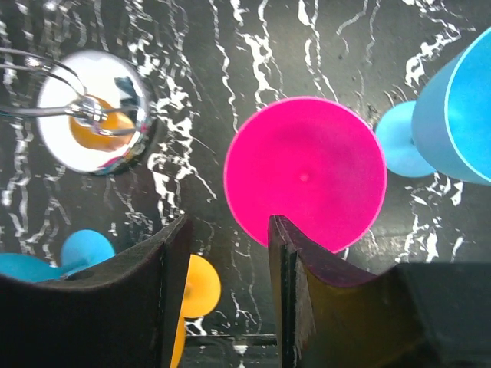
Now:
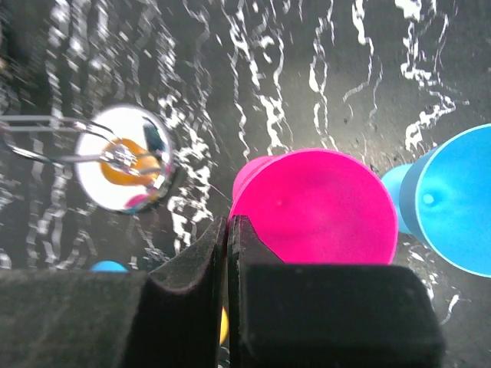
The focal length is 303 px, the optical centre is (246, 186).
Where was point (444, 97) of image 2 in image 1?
[448, 25]
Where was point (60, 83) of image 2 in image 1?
[7, 29]
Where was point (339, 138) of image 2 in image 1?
[333, 77]
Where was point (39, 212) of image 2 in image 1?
[2, 183]
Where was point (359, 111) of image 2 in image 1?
[355, 45]
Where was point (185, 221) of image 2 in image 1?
[167, 179]
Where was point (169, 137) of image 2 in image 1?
[144, 87]
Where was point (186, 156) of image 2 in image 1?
[163, 108]
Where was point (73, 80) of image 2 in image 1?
[25, 27]
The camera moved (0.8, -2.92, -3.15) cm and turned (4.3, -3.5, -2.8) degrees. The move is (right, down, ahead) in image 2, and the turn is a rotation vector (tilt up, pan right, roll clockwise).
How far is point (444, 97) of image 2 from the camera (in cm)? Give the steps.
Match in image 1: (448, 25)
Lens distortion: small
Corrected for the turn = (448, 25) rotated by (-4.3, 3.5, 2.8) degrees = (475, 57)
Shift in y = 57 − 97 = -40 px
Pixels from centre = 57 − 186 = -129 px
Depth = (focal length × move down − pixels from centre × move ahead) / shift = (303 × (-2.92) − (-129) × (-3.15)) / (-40) = (-884.76 − 406.35) / (-40) = -1291.11 / (-40) = 32.3 cm
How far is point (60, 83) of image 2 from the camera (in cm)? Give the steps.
Match in image 1: (7, 29)
Lens distortion: small
Corrected for the turn = (7, 29) rotated by (-4.3, 3.5, 2.8) degrees = (50, 53)
Shift in y = 53 − 83 = -30 px
Pixels from centre = 53 − 186 = -133 px
Depth = (focal length × move down − pixels from centre × move ahead) / shift = (303 × (-2.92) − (-133) × (-3.15)) / (-30) = (-884.76 − 418.95) / (-30) = -1303.71 / (-30) = 43.5 cm
